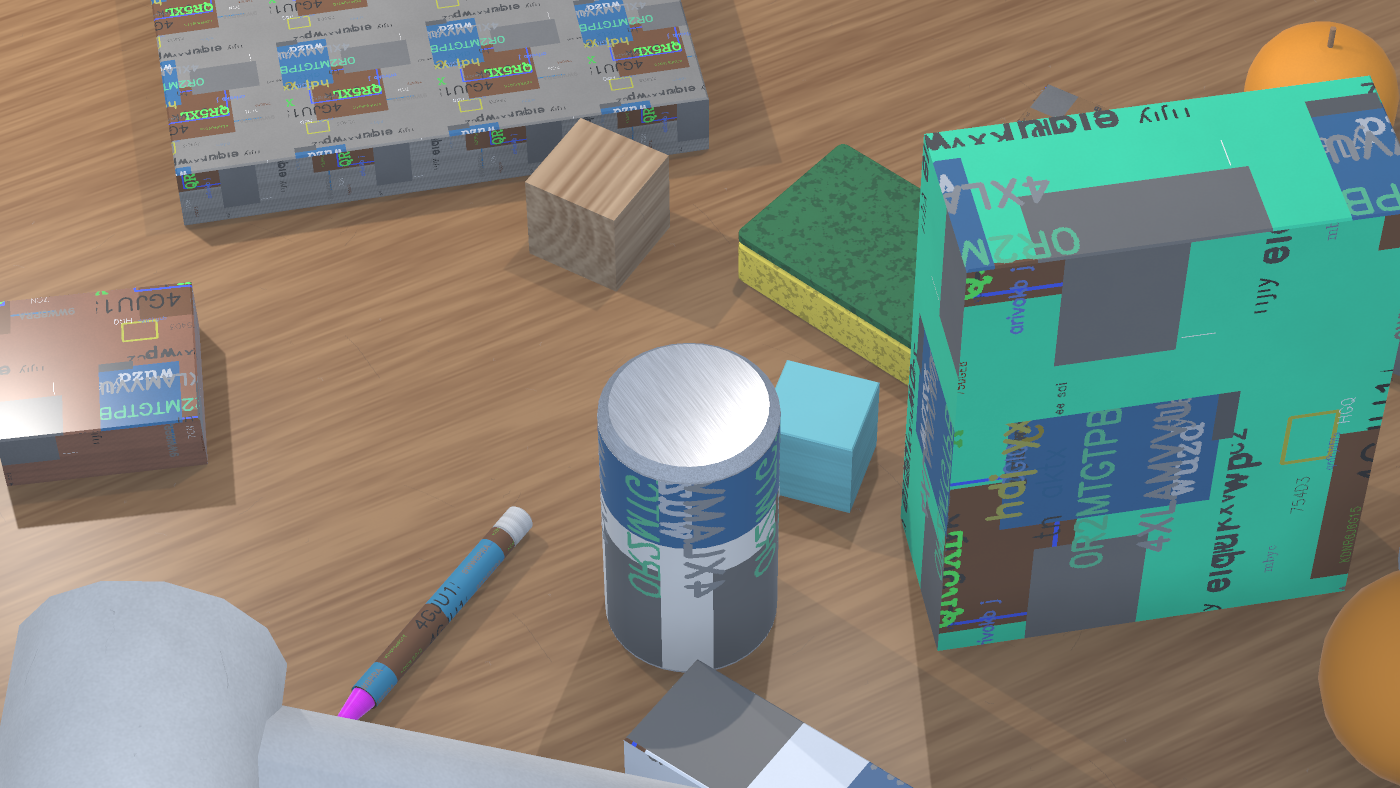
the can near <690, 505> or the point at <391, 272> nearer to camera the can near <690, 505>
So which is further, the point at <311, 756> or the cube near <598, 204>? the cube near <598, 204>
2 feet — is the block near <825, 434> closer than that to the camera? no
Please report how much more distance separates the camera from the point at <744, 178> than from the point at <1248, 173>. A rough figure will do. 1 foot
